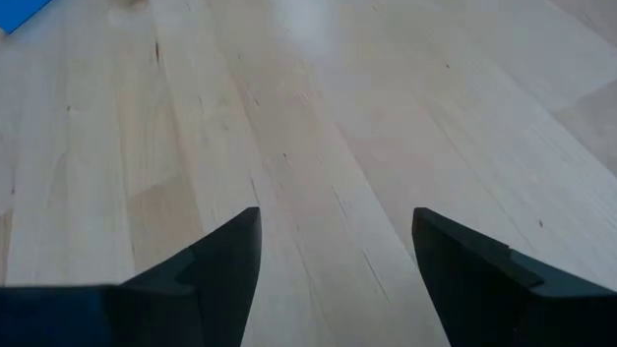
How far is point (329, 36) located from point (55, 120) in centimetres? No need to be exact. Write numbers in words.
twenty-three centimetres
Point (381, 327) and point (476, 116): which is further from the camera?
point (476, 116)
Looking at this photo, is point (55, 120) or point (230, 178) farther from where the picture was taken?
point (55, 120)
Looking at this photo, what's the depth of point (410, 28) in centimetres? No need to be exact. Write numbers in words.
twenty centimetres
Does point (73, 21) lie beyond 14 centimetres of the camera?
yes
What distance is point (329, 36) from the camera at in centimetres? No need to be exact. Write numbers in words.
twenty-one centimetres
What is the direct line distance between point (410, 28) and point (381, 327) in centimetres? No need to be exact. Write numbers in words.
seventeen centimetres
